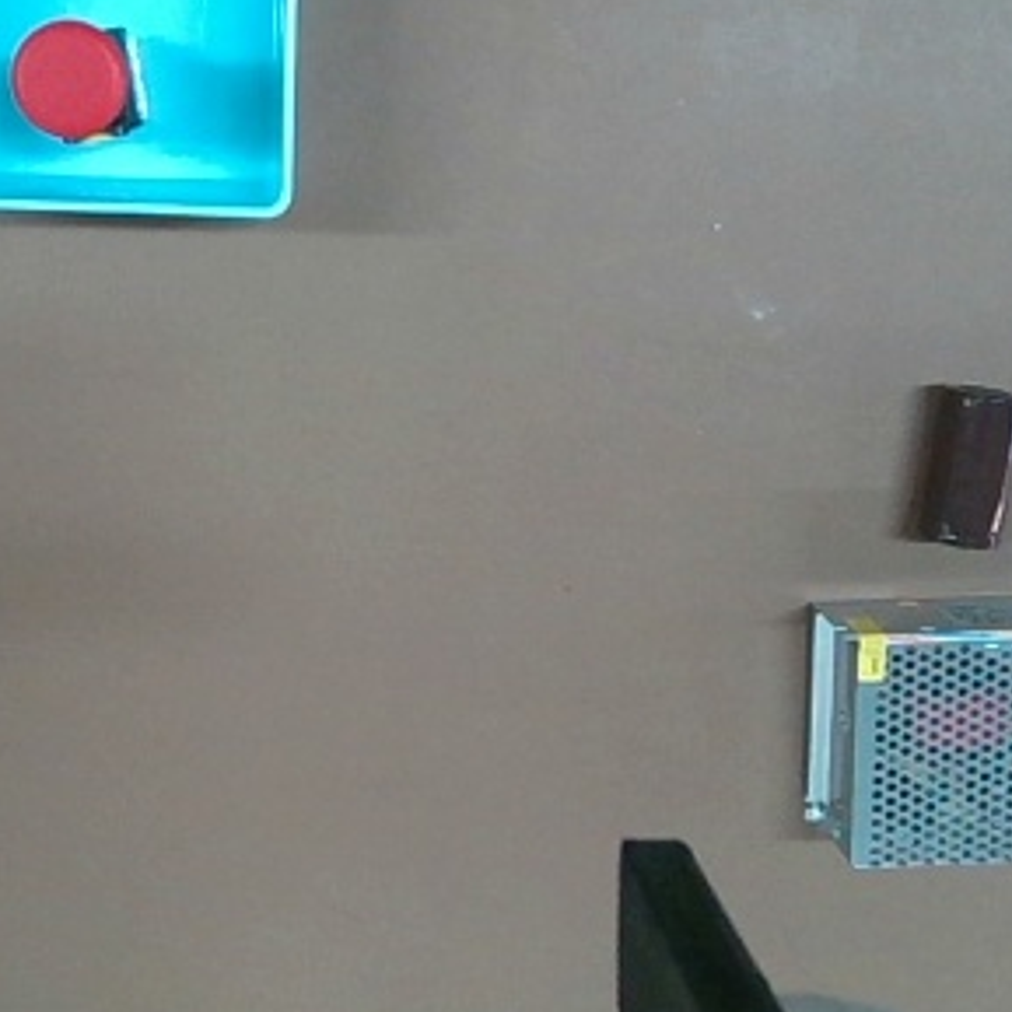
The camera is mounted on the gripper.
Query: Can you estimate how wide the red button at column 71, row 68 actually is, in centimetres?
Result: 3.9 cm
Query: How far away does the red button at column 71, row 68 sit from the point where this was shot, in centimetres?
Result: 44.5 cm
